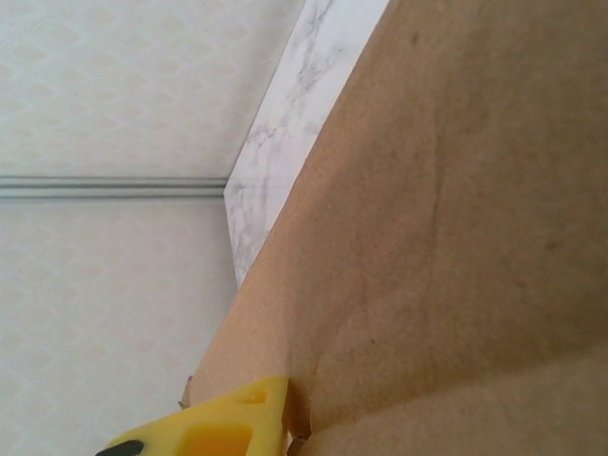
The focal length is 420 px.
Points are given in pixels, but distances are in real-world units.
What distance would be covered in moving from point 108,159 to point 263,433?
0.703 metres

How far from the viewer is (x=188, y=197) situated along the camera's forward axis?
80.6 cm

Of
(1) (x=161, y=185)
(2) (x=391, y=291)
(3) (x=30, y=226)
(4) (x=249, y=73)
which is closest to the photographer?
(2) (x=391, y=291)

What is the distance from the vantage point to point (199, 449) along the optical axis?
7.0 centimetres

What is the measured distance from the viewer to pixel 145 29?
0.456m

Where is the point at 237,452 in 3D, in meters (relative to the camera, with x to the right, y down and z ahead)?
(-0.011, 0.038, 0.070)

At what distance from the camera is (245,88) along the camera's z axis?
582 mm

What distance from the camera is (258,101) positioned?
61.5cm

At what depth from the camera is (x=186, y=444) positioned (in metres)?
0.066

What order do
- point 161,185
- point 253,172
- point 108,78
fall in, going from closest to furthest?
point 108,78, point 253,172, point 161,185

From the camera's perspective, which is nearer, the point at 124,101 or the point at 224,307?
the point at 124,101

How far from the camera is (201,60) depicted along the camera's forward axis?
1.694ft

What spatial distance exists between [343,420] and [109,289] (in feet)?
2.323

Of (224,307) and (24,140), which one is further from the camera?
(224,307)

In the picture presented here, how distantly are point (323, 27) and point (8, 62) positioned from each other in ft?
1.139

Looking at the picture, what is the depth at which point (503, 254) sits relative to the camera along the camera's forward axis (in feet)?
0.164

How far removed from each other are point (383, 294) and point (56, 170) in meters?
0.746

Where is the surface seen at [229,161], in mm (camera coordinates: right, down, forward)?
(-135, -120, 765)

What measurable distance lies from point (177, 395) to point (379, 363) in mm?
685

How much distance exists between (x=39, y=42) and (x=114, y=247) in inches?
14.41

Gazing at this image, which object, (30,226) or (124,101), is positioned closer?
(124,101)

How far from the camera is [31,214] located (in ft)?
2.263

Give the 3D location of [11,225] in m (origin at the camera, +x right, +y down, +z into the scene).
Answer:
(-0.471, -0.003, 0.671)
